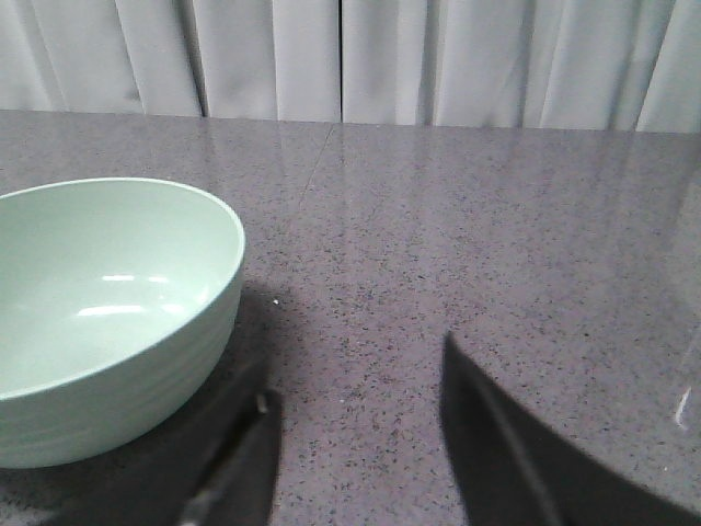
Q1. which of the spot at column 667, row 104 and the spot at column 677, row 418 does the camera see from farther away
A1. The spot at column 667, row 104

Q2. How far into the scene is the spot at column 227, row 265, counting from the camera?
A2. Around 32.5 centimetres

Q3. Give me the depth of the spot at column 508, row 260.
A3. Around 45.3 centimetres

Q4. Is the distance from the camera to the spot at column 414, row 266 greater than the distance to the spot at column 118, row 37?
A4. No

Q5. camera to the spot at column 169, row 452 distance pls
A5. Around 7.9 centimetres

